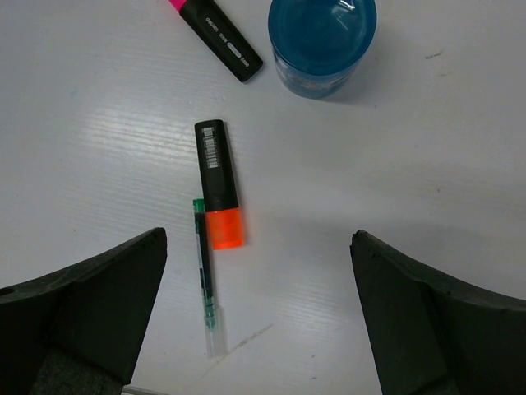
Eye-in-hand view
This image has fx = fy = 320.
Q: Along the viewing direction, how far away is the blue stubby cylinder?
A: 19.0 centimeters
Q: How far ahead along the tool axis is the orange-capped highlighter at (219, 186) from the TCP?
A: 9.0 centimeters
Q: What forward distance along the tool axis separates the fingertips from the pink-capped highlighter at (219, 36)?
A: 17.2 centimeters
